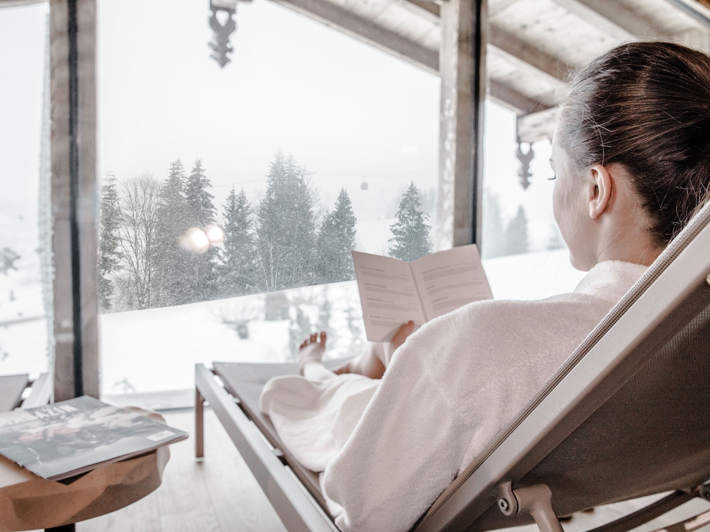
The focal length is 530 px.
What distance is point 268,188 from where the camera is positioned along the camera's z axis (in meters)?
1.60

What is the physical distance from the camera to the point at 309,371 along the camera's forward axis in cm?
155

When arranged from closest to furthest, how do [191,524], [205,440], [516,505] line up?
[516,505] → [191,524] → [205,440]

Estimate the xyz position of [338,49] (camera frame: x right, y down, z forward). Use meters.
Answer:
(-0.07, -1.00, 2.46)

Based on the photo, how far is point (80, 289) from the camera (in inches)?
83.7

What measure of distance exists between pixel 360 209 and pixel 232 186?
44 cm

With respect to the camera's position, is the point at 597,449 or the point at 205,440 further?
the point at 205,440

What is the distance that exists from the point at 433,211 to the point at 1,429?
2.20 m

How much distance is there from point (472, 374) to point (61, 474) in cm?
63

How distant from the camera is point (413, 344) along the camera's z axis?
0.63 meters

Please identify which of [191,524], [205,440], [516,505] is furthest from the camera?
[205,440]

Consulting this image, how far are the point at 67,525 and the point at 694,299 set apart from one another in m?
0.93

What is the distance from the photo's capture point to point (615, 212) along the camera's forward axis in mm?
746

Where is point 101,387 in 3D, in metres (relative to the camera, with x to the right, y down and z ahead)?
(-1.06, 0.51, 2.23)

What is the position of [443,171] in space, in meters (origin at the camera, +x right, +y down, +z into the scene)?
(0.46, -0.50, 2.81)

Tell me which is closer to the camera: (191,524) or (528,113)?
(191,524)

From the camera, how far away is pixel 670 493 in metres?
1.06

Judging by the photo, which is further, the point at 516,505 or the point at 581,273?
the point at 581,273

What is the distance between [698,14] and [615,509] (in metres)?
2.79

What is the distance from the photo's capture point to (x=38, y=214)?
2111 millimetres

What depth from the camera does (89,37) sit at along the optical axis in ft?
6.86

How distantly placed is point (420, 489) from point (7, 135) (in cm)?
214

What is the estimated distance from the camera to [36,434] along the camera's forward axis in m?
1.00
